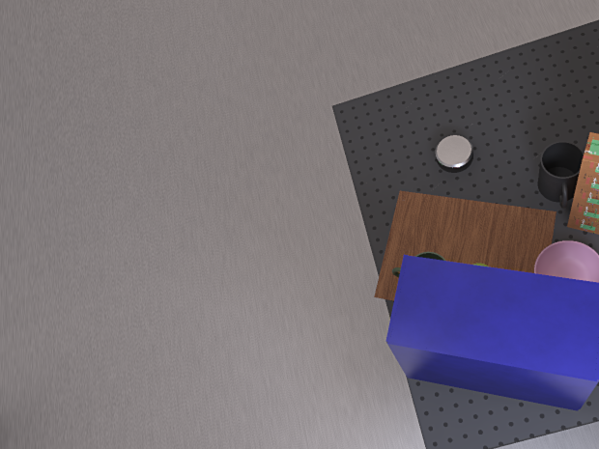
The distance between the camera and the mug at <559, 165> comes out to 1.47 m.
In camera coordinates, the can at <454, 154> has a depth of 1.52 m.
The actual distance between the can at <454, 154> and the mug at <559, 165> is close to 0.23 m.
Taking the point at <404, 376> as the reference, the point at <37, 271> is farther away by 0.54 m.
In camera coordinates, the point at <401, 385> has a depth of 2.14 m.
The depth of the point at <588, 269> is 1.36 m.
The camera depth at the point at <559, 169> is 1.47 m.
